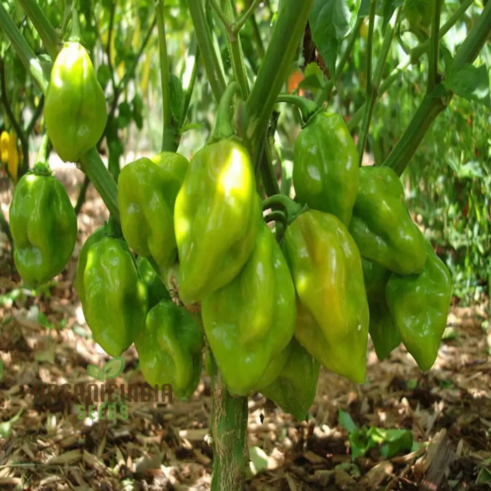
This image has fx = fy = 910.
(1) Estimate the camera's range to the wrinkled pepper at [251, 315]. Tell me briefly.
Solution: Estimated at 27.9 cm.
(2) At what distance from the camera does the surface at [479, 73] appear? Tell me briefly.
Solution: Estimated at 30.6 cm.
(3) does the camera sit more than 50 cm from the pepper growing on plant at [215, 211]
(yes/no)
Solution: no
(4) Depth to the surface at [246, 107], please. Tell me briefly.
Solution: 29.5 cm from the camera.
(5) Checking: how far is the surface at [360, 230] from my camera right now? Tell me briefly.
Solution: 31.8 cm or so.
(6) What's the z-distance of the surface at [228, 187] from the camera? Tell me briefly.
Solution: Looks like 27.2 cm.
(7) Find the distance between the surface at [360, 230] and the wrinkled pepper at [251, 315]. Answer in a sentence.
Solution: My estimate is 6.1 cm.
